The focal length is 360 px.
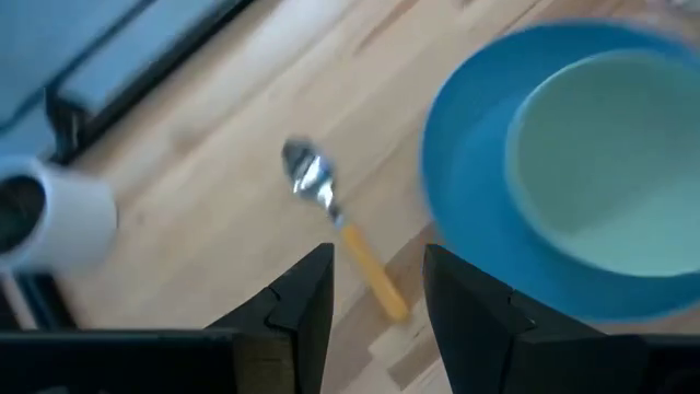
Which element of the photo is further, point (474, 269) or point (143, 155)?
point (143, 155)

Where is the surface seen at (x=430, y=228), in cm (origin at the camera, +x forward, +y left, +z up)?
(31.7, -6.9, -2.6)

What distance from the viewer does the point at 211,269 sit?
1.133 ft

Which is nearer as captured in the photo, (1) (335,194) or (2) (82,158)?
(1) (335,194)

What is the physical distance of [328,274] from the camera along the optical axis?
0.087m

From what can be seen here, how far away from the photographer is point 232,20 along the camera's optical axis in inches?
15.97

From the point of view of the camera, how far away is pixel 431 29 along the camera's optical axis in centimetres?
36.0

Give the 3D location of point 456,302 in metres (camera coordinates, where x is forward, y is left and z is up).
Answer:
(0.080, -0.024, -0.023)

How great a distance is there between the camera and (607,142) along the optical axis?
0.887 ft

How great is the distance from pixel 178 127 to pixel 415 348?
0.331 m

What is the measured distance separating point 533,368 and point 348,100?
0.332 metres

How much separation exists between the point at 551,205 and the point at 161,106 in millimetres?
407

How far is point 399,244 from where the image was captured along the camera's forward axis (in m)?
0.319

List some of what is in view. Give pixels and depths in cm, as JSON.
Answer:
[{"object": "spoon", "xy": [345, 230], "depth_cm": 32.7}, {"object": "plate", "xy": [471, 236], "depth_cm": 29.3}]

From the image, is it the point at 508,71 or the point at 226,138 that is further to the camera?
the point at 226,138

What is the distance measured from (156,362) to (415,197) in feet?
0.988

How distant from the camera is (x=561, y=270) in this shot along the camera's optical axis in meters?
0.278

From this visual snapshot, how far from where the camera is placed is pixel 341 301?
31.7 centimetres
